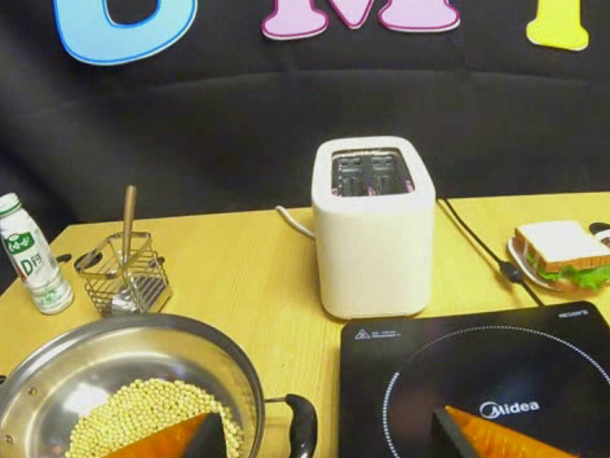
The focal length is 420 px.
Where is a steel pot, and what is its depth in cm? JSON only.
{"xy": [78, 368], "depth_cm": 36.3}
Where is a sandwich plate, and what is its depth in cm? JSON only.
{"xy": [564, 254], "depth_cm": 46.6}
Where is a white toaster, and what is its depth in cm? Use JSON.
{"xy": [372, 228], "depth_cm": 41.1}
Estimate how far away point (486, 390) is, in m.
0.312
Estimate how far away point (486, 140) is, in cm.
80.6
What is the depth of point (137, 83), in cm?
70.1
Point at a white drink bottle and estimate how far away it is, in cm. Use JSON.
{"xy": [32, 254], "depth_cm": 48.5}
